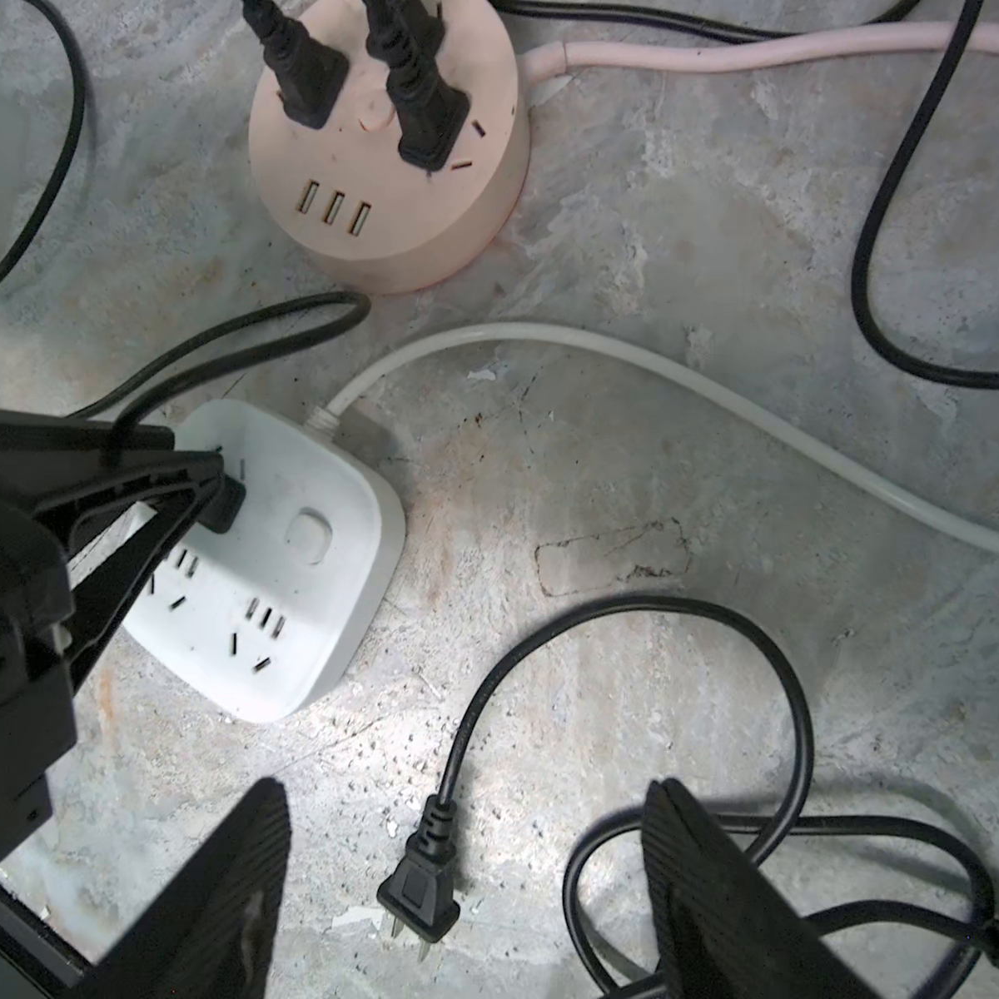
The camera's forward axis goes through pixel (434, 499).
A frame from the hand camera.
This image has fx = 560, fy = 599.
from the fingertips to the white square socket hub, what's the x, y, z offset in cm? axes are x right, y down, z forward. Answer: (-4.1, -2.4, 10.6)
